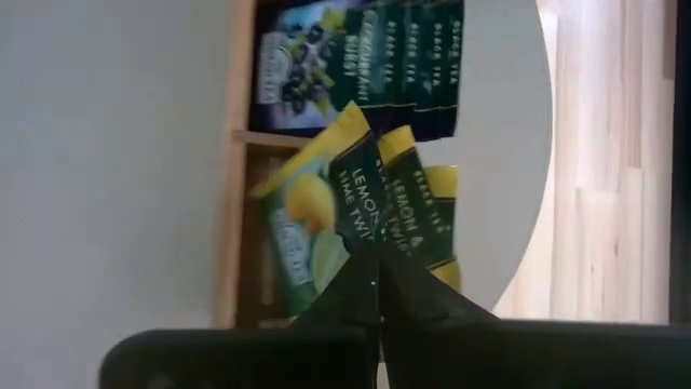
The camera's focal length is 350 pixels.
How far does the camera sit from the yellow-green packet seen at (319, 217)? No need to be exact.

0.13 m

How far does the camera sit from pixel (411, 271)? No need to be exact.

0.08 m

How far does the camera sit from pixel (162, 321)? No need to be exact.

0.17 m

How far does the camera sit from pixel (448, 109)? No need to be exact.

0.13 m

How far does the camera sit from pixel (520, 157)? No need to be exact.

0.24 m

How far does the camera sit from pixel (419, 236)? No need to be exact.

0.12 m

